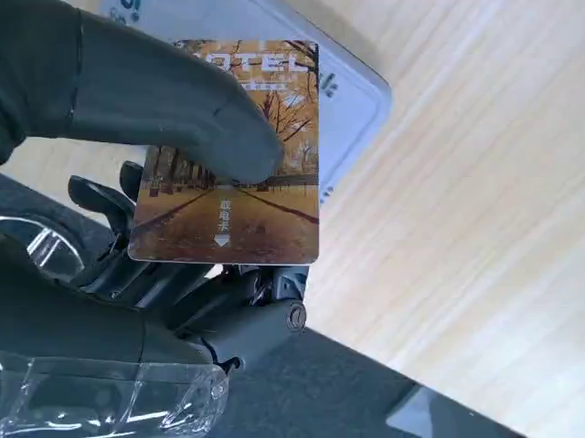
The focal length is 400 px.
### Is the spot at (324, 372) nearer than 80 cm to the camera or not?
no

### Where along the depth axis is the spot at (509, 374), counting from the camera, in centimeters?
The camera is 30.5 cm from the spot at (509, 374).

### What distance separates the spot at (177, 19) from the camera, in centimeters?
It's about 15.8 cm away.

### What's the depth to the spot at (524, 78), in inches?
Approximately 8.1 in.

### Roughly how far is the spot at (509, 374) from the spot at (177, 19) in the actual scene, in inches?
Around 12.8 in, point to point.

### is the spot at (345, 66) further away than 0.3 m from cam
no

